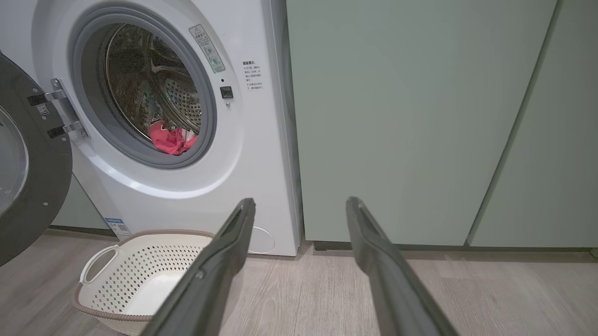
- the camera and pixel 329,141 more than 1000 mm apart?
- no
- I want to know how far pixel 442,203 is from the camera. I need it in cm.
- approximately 53.8 cm
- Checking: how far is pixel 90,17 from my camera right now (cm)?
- approximately 41.1 cm
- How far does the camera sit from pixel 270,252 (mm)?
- approximately 690 mm
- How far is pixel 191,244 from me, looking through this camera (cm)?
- approximately 64.3 cm
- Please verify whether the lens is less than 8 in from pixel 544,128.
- no
